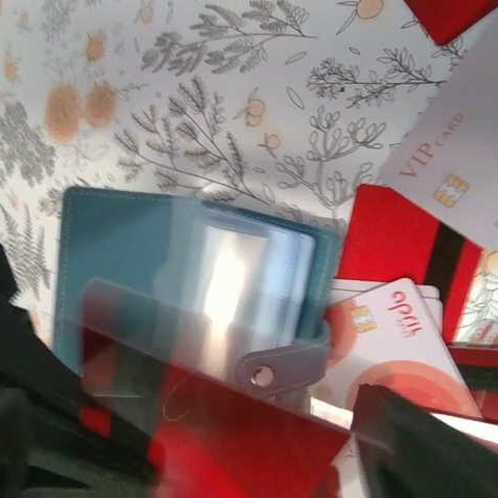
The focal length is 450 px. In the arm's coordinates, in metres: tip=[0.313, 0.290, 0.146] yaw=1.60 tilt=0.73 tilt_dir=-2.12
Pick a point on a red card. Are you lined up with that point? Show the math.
Red card: at (400, 244)
Spot straight below the gripper: (378, 310)
Offset right in the image ≈ 0.009 m
Offset up in the image ≈ 0.031 m
Image right, in the arm's axes = (cos(yaw), sin(yaw)) = (cos(1.60), sin(1.60)) = (-0.029, 1.000)
Image up, in the arm's axes = (-sin(yaw), cos(yaw)) = (-1.000, -0.029)
Move = offset right × image right + offset up × image up = 0.009 × (-0.029, 1.000) + 0.031 × (-1.000, -0.029) = (-0.031, 0.008) m
New position = tip + move = (0.313, 0.290) + (-0.031, 0.008) = (0.282, 0.298) m
Distance to move = √((-0.031)² + 0.008²) = 0.032 m
Lined up (within 0.02 m)? 0.032 ≥ 0.02, so no
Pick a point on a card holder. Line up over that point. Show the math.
Card holder: at (135, 236)
Spot straight below the gripper: (378, 310)
Offset right in the image ≈ -0.114 m
Offset up in the image ≈ 0.034 m
Image right, in the arm's axes = (cos(yaw), sin(yaw)) = (cos(1.60), sin(1.60)) = (-0.029, 1.000)
Image up, in the arm's axes = (-sin(yaw), cos(yaw)) = (-1.000, -0.029)
Move = offset right × image right + offset up × image up = -0.114 × (-0.029, 1.000) + 0.034 × (-1.000, -0.029) = (-0.031, -0.115) m
New position = tip + move = (0.313, 0.290) + (-0.031, -0.115) = (0.282, 0.175) m
Distance to move = √((-0.031)² + (-0.115)²) = 0.119 m
Already lined up (within 0.02 m)? 0.119 ≥ 0.02, so no
